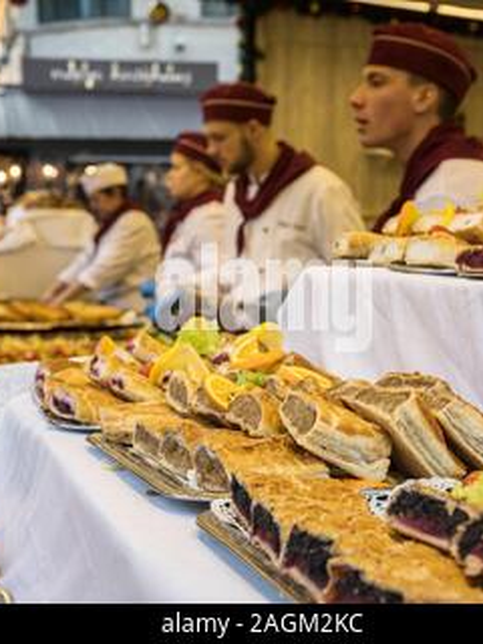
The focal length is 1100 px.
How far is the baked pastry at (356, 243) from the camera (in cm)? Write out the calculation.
Endpoints: (337, 239), (383, 239)
Actual size ≈ 14.3 cm
Size in pixels = 383 - 337 = 46 px
Distance = focal length · actual size / size in pixels = 1100 · 14.3 / 46 = 342.0 cm
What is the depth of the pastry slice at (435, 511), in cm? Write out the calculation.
Endpoints: (389, 494), (460, 529)
Actual size ≈ 11.2 cm
Size in pixels = √((460 - 389)² + (529 - 494)²) = 79 px
Distance = focal length · actual size / size in pixels = 1100 · 11.2 / 79 = 155.9 cm
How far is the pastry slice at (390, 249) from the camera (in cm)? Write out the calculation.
Endpoints: (370, 252), (404, 252)
Actual size ≈ 9.8 cm
Size in pixels = 404 - 370 = 34 px
Distance = focal length · actual size / size in pixels = 1100 · 9.8 / 34 = 317.1 cm
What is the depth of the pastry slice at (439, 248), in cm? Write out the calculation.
Endpoints: (406, 244), (466, 247)
Actual size ≈ 15.8 cm
Size in pixels = √((466 - 406)² + (247 - 244)²) = 60 px
Distance = focal length · actual size / size in pixels = 1100 · 15.8 / 60 = 289.7 cm
